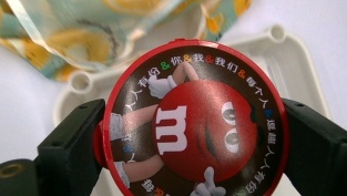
[request] Which is the far one, point (325, 6) or the round red candy tin at pixel (194, 134)?
[reply] Looks like point (325, 6).
[request] Which is the far one, point (149, 91) or point (329, 71)?
[reply] Looks like point (329, 71).
[request] Which is the far one, point (108, 186) or point (258, 131)?
[reply] Looks like point (108, 186).
[request] Find the depth of point (75, 167).
[reply] Roughly 6.8 cm from the viewpoint.
[request] What's the camera's distance to point (177, 120)?
[reply] I'd estimate 8.1 cm.
[request] The round red candy tin at pixel (194, 134) from point (149, 91), distance?
[reply] Around 2.1 cm.
